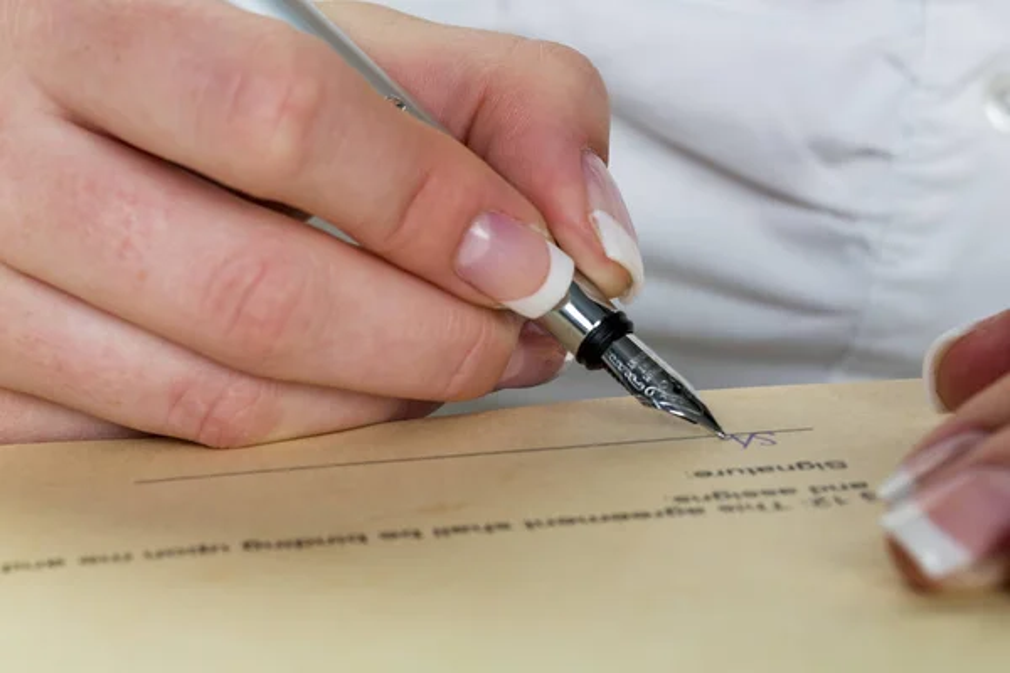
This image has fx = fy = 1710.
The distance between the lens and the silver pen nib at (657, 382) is 20 cm.
